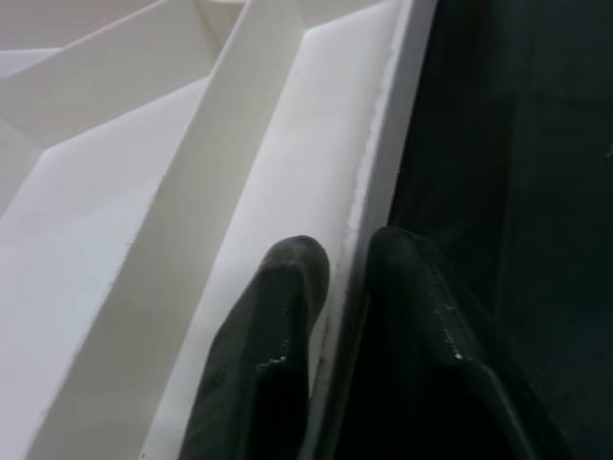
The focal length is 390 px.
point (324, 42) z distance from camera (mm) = 194
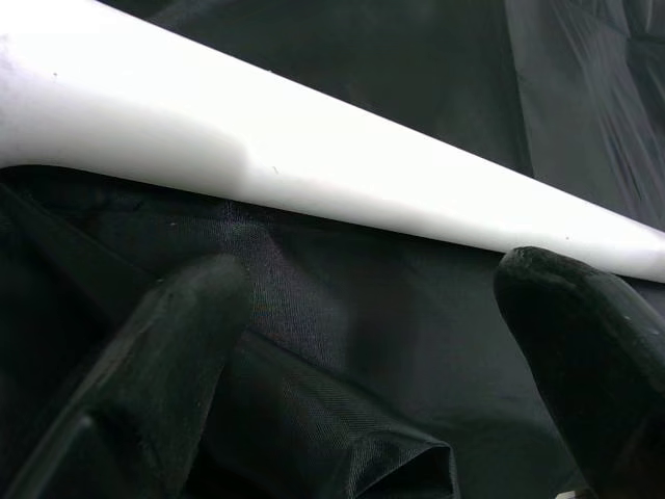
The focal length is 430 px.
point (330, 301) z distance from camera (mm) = 135
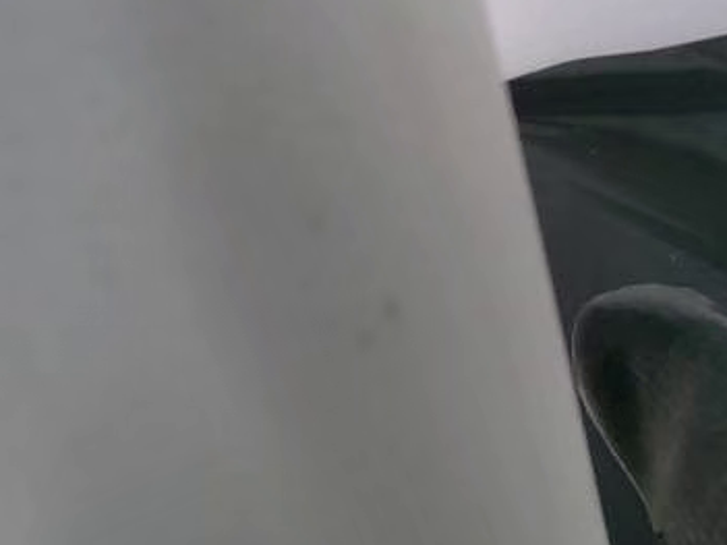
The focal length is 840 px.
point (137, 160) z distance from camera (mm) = 101
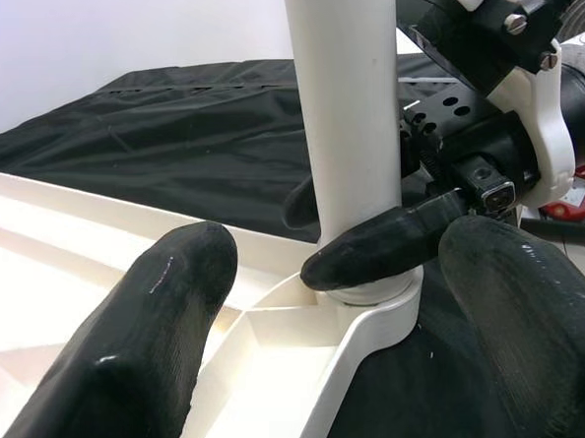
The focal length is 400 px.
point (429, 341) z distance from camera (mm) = 199
